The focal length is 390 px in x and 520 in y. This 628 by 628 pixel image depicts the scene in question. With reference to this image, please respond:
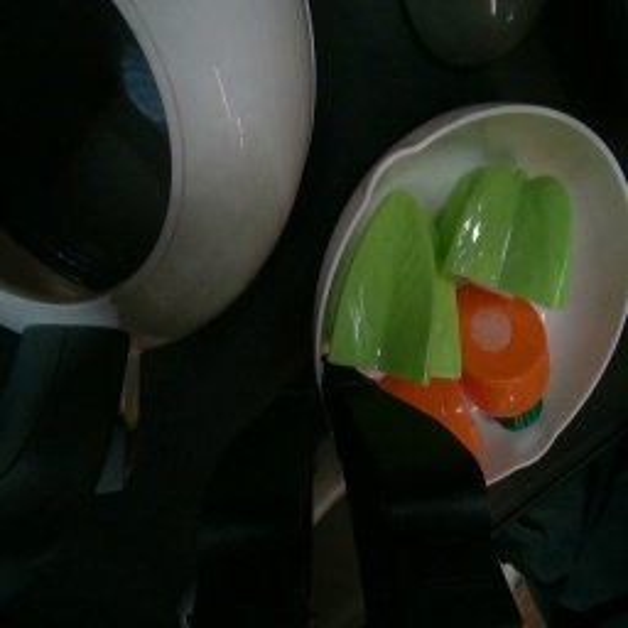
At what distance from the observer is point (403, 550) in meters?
0.07

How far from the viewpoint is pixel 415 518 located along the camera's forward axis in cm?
7.1

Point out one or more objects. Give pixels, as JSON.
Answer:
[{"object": "pan", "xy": [234, 150]}, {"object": "white dish", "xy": [589, 175]}]
